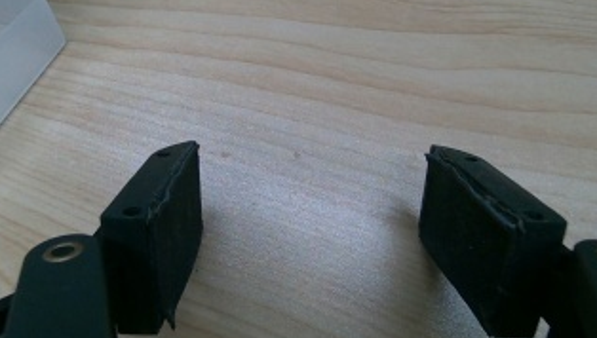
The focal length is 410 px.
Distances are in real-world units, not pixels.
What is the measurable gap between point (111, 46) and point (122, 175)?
50mm

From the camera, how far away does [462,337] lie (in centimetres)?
9.6

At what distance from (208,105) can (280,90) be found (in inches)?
0.89

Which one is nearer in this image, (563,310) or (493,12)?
(563,310)

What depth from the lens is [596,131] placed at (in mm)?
126

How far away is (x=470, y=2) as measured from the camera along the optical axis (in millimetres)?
151

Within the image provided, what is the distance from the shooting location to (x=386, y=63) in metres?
0.14

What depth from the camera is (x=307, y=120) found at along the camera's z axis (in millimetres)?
123

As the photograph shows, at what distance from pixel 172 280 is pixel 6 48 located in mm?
89

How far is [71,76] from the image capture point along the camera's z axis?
126 millimetres

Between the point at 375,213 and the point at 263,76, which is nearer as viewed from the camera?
the point at 375,213

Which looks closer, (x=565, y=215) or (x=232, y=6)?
(x=565, y=215)

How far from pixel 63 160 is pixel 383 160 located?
9.0 cm

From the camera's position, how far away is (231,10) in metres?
0.14

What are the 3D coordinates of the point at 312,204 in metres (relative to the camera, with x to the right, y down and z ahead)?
(0.004, 0.009, 0.110)

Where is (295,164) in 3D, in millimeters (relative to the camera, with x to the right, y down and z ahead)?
(-1, -1, 116)

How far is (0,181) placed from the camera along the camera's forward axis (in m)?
0.11

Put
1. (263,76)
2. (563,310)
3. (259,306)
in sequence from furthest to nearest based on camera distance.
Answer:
(263,76)
(259,306)
(563,310)

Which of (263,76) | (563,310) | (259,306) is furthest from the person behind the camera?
(263,76)

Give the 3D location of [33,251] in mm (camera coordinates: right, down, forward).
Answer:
(-40, 13, 61)

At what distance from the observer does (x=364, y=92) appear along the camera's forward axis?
129 mm

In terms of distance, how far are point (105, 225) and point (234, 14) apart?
0.10 m

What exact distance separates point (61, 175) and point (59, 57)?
4.5cm
